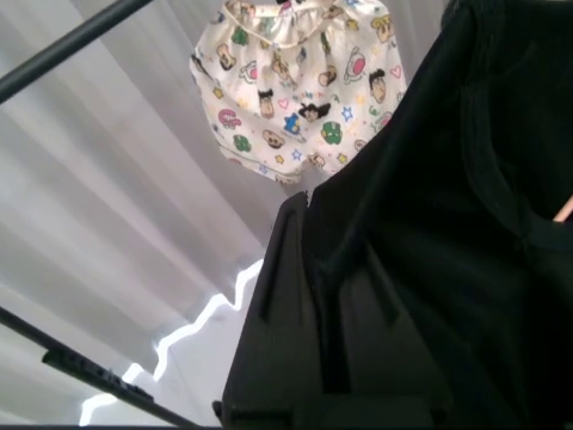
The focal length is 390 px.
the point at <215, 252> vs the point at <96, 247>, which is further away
That would be the point at <215, 252>.

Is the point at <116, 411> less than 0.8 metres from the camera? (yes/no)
no

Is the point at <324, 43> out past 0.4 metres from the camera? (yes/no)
yes

